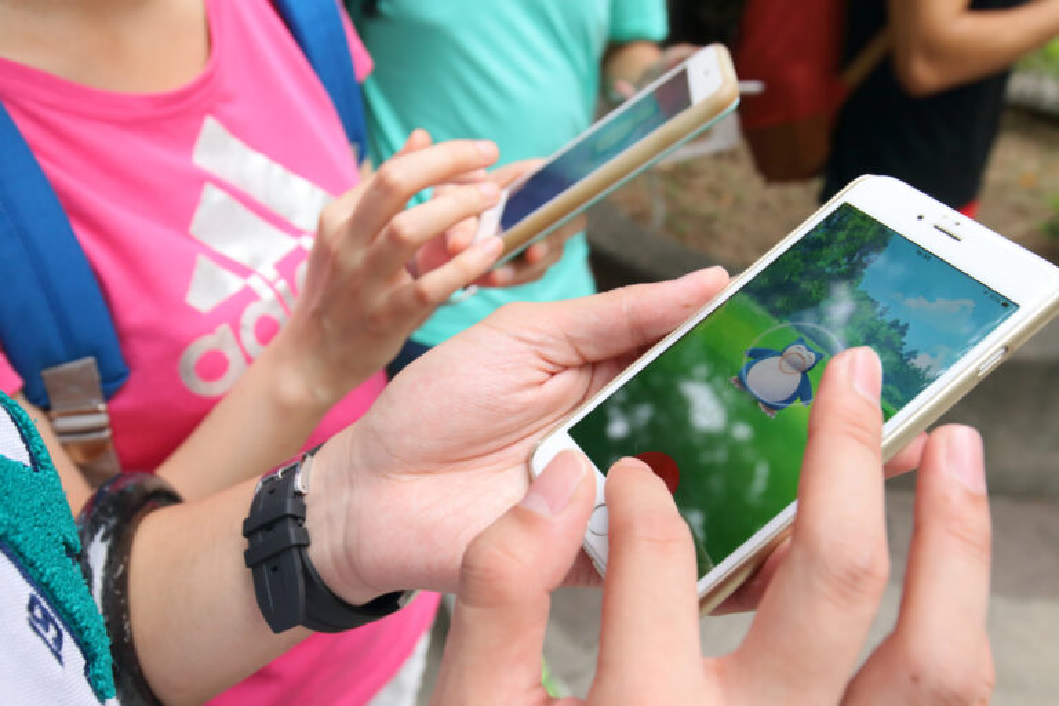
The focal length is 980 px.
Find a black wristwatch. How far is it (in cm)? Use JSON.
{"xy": [293, 563], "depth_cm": 29.9}
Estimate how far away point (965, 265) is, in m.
0.29
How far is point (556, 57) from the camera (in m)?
0.48
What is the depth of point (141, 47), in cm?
33.8
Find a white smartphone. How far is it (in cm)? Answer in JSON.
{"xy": [615, 149], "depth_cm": 39.0}
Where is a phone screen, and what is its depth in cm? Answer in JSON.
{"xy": [781, 366], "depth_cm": 30.5}
